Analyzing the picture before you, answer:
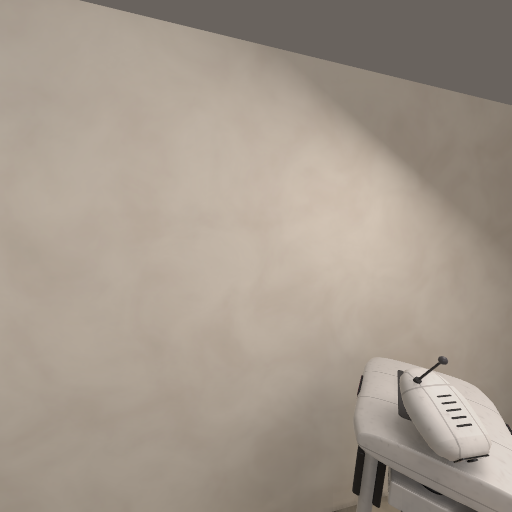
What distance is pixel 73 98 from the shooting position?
0.868 meters

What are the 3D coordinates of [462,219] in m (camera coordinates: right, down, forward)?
(1.277, -0.226, 1.406)

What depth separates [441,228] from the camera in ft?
4.515

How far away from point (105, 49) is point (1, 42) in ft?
1.077

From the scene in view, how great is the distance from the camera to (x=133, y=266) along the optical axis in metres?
0.996

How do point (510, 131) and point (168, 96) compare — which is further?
point (510, 131)

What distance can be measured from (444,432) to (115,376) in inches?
47.75

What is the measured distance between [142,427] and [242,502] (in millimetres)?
769

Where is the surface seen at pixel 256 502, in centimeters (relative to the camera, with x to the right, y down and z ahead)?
(0.3, 142.9, 131.8)

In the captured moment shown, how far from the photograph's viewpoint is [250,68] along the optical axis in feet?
3.292

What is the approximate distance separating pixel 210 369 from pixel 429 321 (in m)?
1.381

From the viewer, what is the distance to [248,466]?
127.3cm

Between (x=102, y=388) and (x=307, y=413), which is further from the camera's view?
(x=307, y=413)

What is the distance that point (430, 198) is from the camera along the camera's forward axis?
1327 millimetres

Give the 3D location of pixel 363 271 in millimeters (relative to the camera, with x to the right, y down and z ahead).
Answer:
(607, 87, 1284)

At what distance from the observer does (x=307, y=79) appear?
42.07 inches

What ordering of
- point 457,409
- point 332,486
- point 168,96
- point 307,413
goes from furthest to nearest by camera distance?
point 332,486
point 307,413
point 168,96
point 457,409

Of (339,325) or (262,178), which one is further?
(339,325)

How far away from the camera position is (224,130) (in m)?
1.012

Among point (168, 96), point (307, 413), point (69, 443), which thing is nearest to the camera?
point (168, 96)

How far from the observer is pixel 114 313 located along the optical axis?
1003 millimetres

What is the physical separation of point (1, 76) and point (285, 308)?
1456 millimetres

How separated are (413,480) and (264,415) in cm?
76.0
